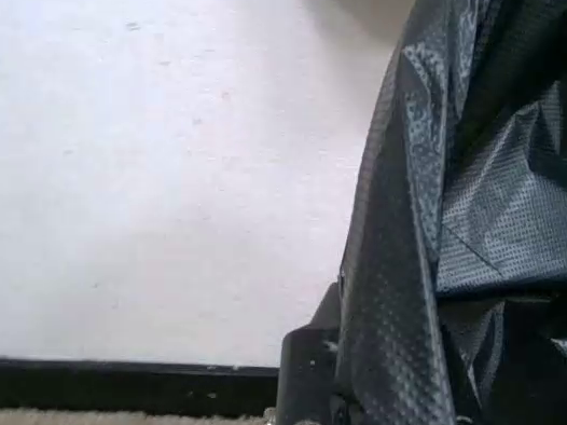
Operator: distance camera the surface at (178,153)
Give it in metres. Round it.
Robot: Looks like 0.48 metres.
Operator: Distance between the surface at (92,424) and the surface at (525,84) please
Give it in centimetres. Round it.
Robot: They're about 55 centimetres apart.
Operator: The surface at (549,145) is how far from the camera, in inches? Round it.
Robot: 7 inches from the camera.
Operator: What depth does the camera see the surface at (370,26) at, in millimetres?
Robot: That's 439 millimetres.
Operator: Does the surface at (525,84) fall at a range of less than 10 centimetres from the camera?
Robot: no
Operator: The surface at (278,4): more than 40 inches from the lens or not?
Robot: no
